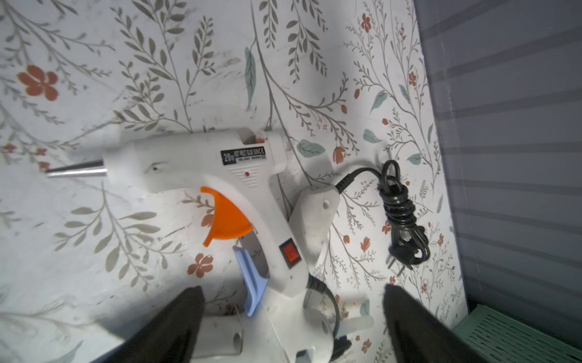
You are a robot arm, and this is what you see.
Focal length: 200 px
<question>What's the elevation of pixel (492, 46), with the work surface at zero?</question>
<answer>Its height is 52 mm.</answer>
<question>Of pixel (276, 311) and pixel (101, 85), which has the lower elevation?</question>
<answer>Pixel (101, 85) is lower.</answer>
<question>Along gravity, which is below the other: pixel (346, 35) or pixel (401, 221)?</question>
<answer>It's pixel (346, 35).</answer>
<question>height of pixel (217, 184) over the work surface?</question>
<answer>Its height is 24 mm.</answer>
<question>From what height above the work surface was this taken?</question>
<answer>The camera is at 155 mm.</answer>
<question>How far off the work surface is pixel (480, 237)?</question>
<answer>Its height is 17 mm.</answer>
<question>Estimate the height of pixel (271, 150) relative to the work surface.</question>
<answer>Its height is 16 mm.</answer>
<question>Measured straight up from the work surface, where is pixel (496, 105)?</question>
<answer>Its height is 52 mm.</answer>
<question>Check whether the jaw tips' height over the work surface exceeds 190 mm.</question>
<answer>No.</answer>
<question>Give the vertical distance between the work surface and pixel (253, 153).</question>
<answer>Its height is 19 mm.</answer>
